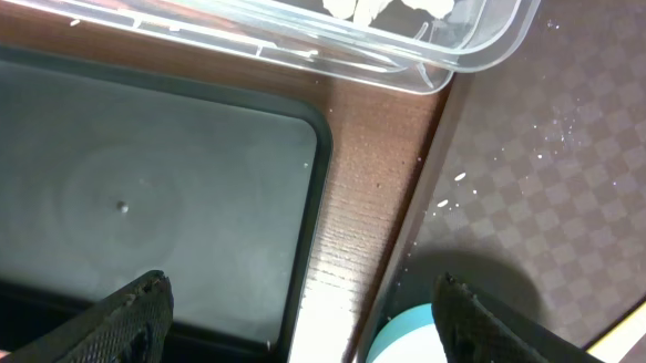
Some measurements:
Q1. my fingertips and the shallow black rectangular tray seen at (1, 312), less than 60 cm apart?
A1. yes

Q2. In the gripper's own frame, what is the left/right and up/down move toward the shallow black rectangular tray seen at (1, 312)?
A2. left 21.3 cm and down 13.4 cm

